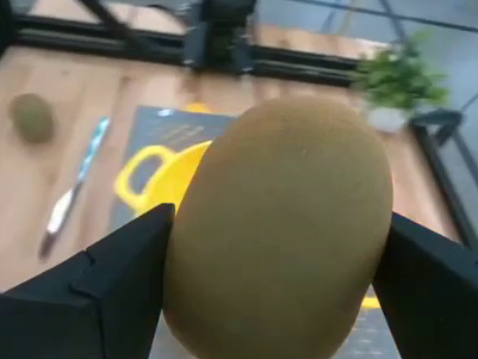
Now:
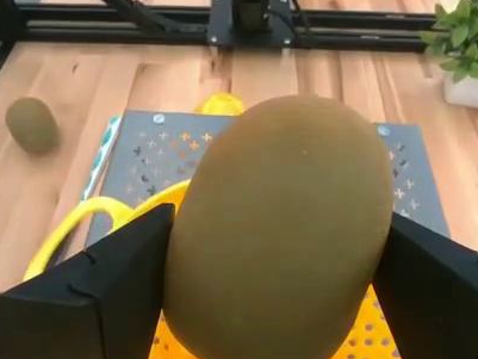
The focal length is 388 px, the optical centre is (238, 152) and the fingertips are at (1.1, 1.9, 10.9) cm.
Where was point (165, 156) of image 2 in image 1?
[166, 145]
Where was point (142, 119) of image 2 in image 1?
[147, 113]
